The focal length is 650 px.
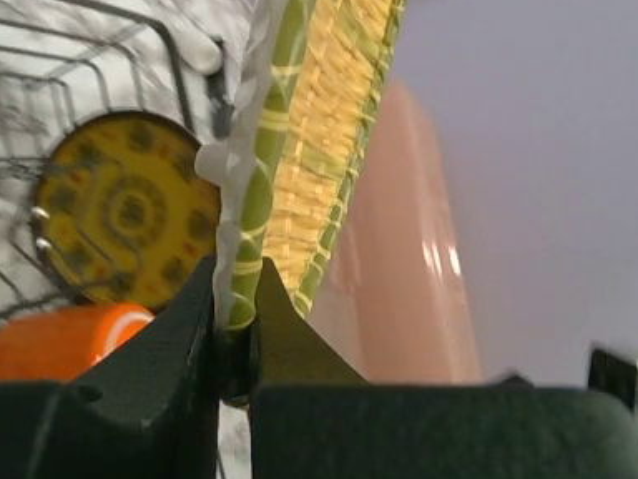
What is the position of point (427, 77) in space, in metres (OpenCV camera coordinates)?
(0.167, -0.250, 1.002)

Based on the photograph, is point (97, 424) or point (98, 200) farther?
point (98, 200)

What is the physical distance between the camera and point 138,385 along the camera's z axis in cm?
7.7

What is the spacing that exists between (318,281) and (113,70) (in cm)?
45.3

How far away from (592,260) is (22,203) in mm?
711

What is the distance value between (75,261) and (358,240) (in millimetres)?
361

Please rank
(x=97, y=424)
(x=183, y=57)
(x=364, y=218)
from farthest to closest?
1. (x=364, y=218)
2. (x=183, y=57)
3. (x=97, y=424)

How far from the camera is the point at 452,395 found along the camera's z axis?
3.6 centimetres

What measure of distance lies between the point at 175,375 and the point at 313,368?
0.018 meters

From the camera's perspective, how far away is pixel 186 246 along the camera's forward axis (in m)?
0.456

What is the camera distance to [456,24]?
100.0 cm

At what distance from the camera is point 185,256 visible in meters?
0.456

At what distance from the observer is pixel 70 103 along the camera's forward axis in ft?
1.727

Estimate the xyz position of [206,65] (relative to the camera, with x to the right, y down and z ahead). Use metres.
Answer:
(-0.124, -0.192, 0.701)

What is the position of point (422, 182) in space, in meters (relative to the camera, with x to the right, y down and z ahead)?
(0.120, -0.068, 0.767)

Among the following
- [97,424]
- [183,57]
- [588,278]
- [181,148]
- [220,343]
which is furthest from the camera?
[588,278]

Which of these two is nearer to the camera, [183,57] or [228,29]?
[183,57]

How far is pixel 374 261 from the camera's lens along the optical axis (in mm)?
746

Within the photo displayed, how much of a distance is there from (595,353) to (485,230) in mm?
510

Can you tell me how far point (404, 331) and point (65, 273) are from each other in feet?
1.278

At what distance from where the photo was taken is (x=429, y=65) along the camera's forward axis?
1.005 metres

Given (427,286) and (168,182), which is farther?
(427,286)

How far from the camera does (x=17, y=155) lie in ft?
1.511
